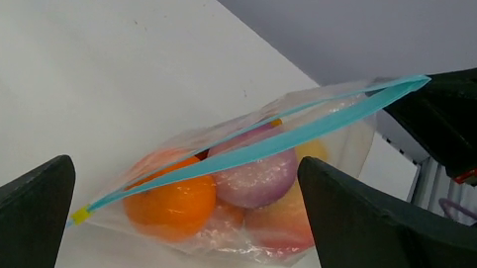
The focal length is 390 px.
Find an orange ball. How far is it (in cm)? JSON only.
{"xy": [170, 213], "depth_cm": 29.0}
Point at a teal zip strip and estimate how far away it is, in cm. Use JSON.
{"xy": [393, 90], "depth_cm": 26.4}
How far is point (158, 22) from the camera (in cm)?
64.3
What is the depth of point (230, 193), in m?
0.322
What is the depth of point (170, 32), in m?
0.641
